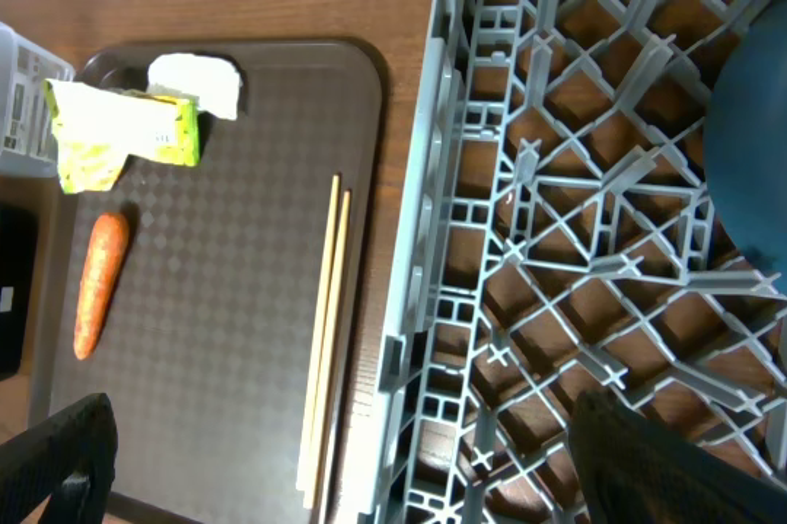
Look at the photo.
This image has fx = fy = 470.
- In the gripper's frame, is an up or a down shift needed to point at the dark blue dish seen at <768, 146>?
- Move the gripper up.
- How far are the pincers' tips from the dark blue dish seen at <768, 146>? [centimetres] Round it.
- Distance is 24 cm.
